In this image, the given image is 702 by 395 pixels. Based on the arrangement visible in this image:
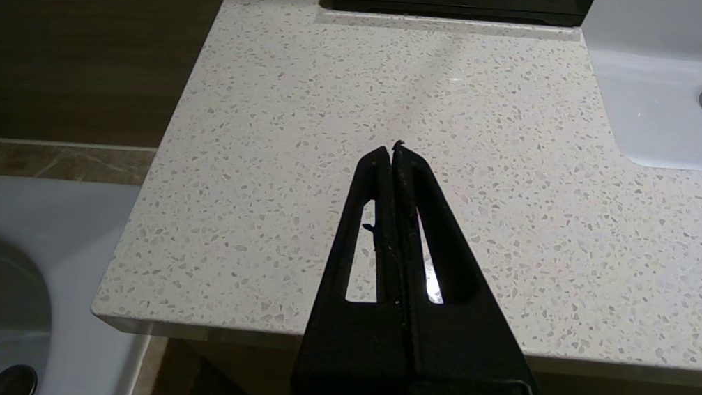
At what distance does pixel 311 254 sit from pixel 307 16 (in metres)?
0.226

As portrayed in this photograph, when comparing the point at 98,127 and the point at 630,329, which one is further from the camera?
the point at 98,127

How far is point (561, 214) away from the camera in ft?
0.915

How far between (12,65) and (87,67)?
0.305 ft

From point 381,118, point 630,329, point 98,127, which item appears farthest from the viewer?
point 98,127

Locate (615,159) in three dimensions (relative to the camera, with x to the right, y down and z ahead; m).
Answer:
(0.178, -0.026, 0.302)

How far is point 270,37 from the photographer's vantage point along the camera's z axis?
14.70 inches

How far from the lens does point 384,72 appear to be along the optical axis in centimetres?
35.0

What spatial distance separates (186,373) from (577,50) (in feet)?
1.572

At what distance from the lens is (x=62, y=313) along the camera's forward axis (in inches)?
19.26

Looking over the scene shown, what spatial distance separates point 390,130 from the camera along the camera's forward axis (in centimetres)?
31.9

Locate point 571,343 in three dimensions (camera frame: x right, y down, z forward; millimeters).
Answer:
(116, 77, 237)

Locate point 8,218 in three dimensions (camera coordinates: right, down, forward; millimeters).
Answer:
(-424, 26, 559)

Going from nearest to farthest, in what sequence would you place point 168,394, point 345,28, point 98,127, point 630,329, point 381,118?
point 630,329 → point 381,118 → point 345,28 → point 168,394 → point 98,127

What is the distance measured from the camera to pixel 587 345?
0.237 meters

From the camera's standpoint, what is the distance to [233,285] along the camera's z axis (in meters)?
0.259

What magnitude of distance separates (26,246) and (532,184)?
56.9cm

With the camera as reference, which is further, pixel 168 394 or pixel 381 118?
pixel 168 394

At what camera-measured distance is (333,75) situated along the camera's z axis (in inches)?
13.72

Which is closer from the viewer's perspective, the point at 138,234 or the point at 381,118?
the point at 138,234

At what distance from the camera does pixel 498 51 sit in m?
0.364

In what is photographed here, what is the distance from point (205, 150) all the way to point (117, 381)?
0.928 ft

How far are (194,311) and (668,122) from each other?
0.540 meters
